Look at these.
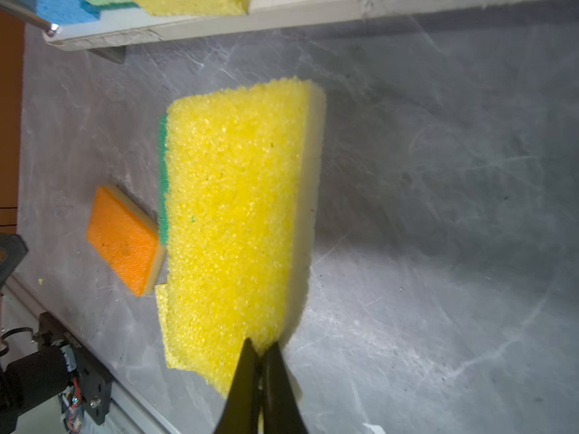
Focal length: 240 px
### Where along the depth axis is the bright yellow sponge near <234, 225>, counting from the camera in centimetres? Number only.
9.5

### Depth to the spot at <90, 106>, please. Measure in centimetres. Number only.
29.2

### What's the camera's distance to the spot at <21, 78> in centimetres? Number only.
40.4

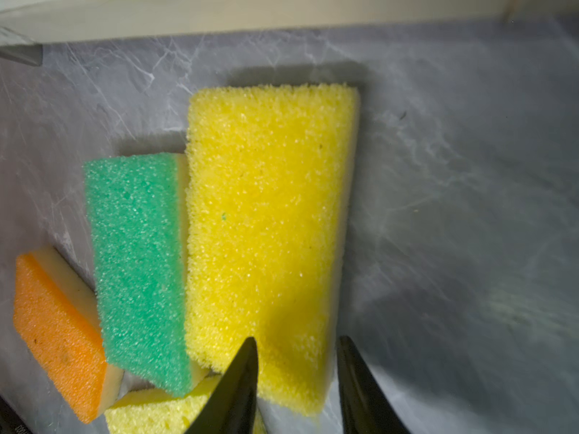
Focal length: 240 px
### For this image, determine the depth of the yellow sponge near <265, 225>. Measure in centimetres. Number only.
9.6

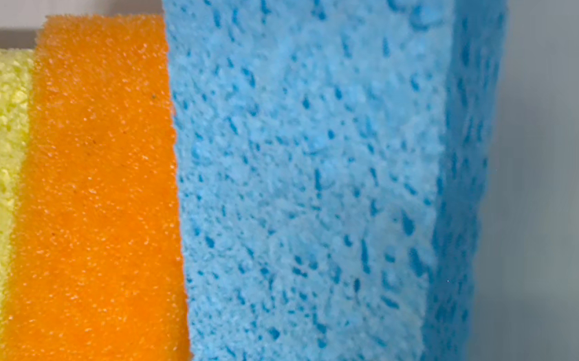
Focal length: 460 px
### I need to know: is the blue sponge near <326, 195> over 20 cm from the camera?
Nope

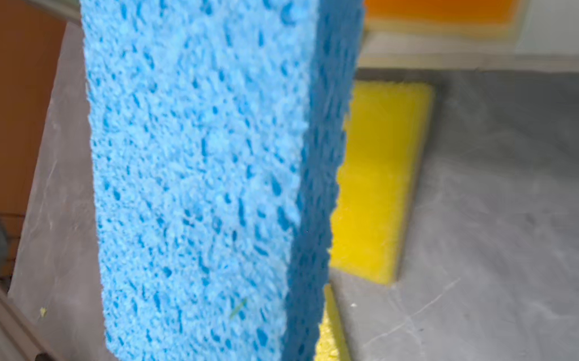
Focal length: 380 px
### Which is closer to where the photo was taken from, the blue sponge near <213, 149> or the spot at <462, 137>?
blue sponge near <213, 149>

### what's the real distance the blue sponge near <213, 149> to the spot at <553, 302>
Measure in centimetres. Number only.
20.1

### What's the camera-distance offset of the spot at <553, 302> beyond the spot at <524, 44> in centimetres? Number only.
3.4

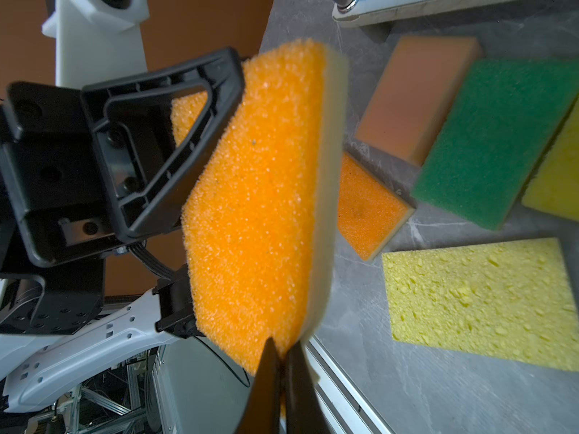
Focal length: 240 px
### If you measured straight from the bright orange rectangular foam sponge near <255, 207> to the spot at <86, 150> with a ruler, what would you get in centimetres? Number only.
8.4

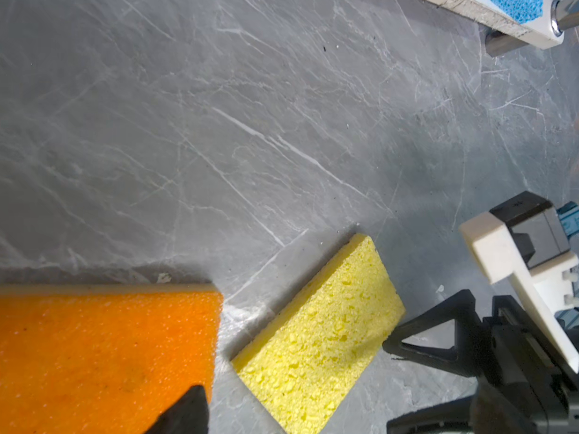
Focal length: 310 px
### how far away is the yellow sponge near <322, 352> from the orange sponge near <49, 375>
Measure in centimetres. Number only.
13.7

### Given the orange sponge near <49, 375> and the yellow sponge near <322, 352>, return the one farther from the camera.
yellow sponge

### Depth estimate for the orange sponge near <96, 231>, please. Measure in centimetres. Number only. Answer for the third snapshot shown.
15.4

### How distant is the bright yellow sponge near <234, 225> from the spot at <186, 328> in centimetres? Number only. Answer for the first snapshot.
5.3

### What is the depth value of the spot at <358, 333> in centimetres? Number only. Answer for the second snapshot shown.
10.4

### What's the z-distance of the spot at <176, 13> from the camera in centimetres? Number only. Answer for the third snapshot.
11.2

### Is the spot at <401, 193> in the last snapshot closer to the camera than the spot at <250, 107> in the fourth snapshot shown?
Nope

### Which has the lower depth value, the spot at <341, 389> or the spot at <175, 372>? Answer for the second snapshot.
spot at <341, 389>

